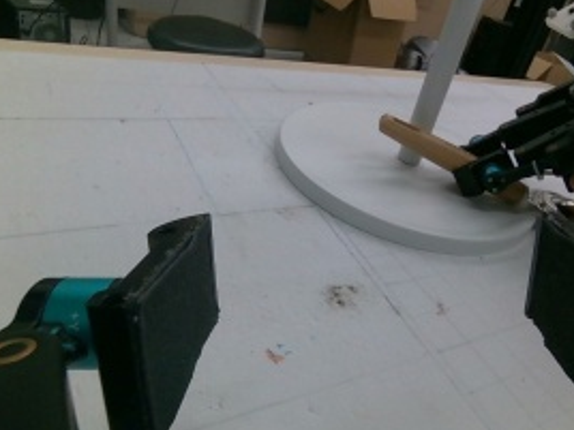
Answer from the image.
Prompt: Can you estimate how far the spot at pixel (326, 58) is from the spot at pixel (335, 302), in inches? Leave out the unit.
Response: 97.8

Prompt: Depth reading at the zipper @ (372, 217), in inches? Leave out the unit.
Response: Not in view

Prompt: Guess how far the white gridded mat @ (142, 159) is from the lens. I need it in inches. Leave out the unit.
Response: 12.4

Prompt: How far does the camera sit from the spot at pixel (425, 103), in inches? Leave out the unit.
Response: 13.1

